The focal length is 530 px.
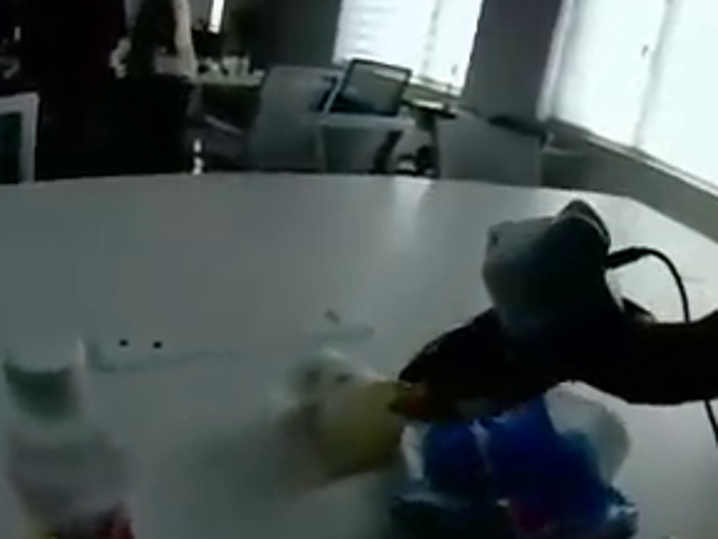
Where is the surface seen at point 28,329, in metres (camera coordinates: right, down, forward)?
(-0.342, 0.056, 0.466)

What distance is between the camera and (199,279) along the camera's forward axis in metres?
0.622

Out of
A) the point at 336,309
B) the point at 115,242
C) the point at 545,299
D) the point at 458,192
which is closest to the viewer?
the point at 545,299

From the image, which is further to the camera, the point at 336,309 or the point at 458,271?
the point at 458,271

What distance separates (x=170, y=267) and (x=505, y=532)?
49.9cm

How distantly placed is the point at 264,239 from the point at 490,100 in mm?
2914

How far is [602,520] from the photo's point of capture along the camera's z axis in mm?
297

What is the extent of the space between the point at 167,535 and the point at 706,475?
0.484 m

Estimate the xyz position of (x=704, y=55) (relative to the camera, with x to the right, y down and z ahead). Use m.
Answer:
(1.665, -1.081, 2.028)

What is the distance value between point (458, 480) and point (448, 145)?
1292 millimetres

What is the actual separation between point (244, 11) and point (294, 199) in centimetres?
556.0

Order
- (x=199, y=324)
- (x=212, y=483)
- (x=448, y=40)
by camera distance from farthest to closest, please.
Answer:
(x=448, y=40)
(x=199, y=324)
(x=212, y=483)

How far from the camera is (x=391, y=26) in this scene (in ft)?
13.531

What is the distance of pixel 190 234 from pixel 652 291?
79.8 cm

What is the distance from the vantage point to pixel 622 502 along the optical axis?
30.8cm

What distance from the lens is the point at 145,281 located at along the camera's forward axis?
0.595m

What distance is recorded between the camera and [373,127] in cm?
123.0

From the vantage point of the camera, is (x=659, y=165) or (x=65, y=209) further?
(x=659, y=165)

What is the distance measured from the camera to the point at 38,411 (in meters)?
0.164

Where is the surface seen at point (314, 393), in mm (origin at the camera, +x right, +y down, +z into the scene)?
(-36, 97, 407)

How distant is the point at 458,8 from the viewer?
3501mm

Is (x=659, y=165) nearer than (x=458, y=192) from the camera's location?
No

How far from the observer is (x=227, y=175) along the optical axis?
104.2cm
